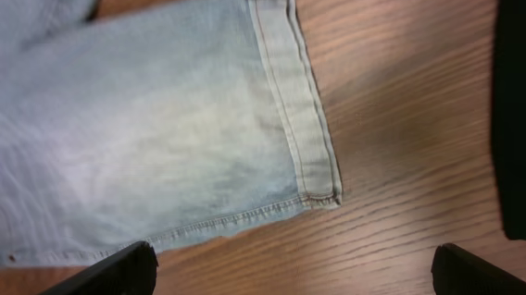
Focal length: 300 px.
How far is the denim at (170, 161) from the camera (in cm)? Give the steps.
Real size ~ 25.3 cm
Endpoints: (170, 4), (170, 248)
Size in pixels = 248 - 4 = 244 px
Depth = focal length * real size / size in pixels = 300 * 25.3 / 244 = 31.1 cm
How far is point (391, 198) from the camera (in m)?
0.263
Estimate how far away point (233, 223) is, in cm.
30.9
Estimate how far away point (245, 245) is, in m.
0.314
